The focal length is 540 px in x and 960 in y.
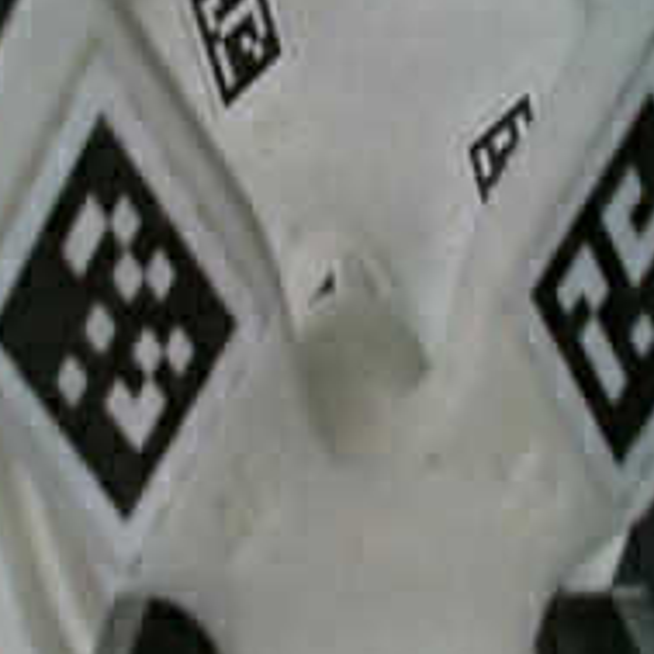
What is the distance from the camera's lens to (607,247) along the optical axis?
62 mm

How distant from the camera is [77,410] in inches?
2.48

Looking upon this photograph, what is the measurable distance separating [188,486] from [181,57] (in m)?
0.11

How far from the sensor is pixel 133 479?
65mm

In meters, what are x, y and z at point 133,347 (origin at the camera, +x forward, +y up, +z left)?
(0.062, -0.001, 0.022)

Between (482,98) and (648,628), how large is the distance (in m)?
0.12

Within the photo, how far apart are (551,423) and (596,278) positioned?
11mm

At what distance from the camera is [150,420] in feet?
0.21

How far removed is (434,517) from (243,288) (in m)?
0.03

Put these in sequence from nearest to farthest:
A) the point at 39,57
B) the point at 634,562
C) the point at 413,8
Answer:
the point at 39,57 → the point at 413,8 → the point at 634,562

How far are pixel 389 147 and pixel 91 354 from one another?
0.411 feet

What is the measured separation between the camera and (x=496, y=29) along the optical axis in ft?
0.56

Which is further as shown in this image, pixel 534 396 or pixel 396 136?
pixel 396 136

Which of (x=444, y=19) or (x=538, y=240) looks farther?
(x=444, y=19)

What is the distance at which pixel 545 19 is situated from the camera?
16.9 centimetres

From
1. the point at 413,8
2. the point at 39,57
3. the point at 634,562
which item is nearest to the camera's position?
the point at 39,57

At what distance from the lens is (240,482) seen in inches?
2.65

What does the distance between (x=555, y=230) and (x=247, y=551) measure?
0.141ft

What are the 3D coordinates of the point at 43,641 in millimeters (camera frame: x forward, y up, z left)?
(176, -56, 90)

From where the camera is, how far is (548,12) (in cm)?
16.9

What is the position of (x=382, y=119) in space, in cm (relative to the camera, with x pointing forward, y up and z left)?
(17.2, 3.7, -1.7)

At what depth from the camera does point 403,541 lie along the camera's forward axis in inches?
2.77

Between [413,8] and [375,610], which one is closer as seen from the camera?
[375,610]
